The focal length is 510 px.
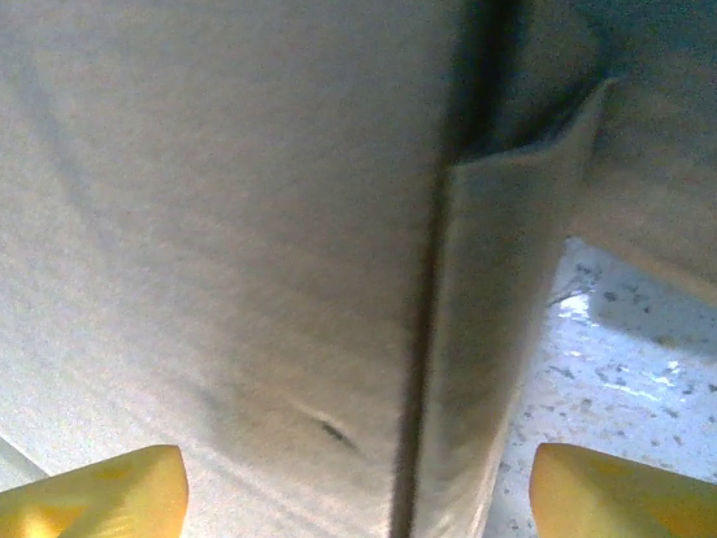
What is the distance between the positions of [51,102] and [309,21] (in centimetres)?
11.2

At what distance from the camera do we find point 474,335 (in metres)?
0.110

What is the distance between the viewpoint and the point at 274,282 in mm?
143

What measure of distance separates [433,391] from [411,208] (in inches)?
1.79

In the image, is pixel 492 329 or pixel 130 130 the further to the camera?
pixel 130 130

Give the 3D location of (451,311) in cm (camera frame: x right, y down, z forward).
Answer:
(2.0, 0.9, 11.0)

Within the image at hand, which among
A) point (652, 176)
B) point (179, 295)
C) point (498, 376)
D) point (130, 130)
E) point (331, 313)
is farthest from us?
point (179, 295)

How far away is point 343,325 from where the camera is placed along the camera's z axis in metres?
0.135

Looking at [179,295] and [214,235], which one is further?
[179,295]

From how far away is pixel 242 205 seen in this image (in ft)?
0.457

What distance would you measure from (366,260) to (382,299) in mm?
10

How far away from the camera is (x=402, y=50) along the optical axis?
0.099 meters

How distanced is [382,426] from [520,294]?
6.0 centimetres

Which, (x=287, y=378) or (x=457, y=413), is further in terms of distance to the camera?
(x=287, y=378)

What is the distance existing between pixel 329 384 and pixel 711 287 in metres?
0.096

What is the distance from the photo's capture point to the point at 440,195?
104 mm

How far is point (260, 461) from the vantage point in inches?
7.42

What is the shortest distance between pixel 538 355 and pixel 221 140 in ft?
0.318

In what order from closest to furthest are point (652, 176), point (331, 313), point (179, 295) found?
point (652, 176) → point (331, 313) → point (179, 295)

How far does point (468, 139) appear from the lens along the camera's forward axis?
0.332ft

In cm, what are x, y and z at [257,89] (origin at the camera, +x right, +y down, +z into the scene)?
(-2.4, -4.3, 12.1)

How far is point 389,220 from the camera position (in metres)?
0.115

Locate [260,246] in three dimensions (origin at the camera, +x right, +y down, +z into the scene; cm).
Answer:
(-2.7, -0.6, 14.1)
